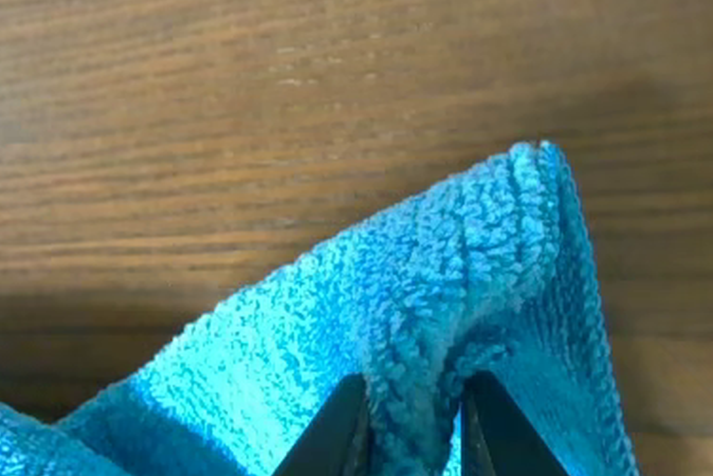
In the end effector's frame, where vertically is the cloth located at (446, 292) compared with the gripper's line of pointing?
Up: 1.9 cm

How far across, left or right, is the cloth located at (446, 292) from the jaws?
Right: 0.6 cm

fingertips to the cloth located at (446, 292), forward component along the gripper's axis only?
0.7 cm

